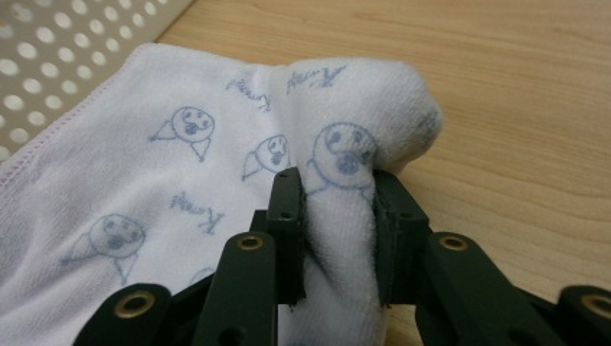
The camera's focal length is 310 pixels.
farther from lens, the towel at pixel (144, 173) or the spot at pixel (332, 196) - the towel at pixel (144, 173)
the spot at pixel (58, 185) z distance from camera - 12.9 cm
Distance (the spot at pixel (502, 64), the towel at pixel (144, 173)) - 18.3 cm
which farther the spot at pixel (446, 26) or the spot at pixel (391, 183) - the spot at pixel (446, 26)
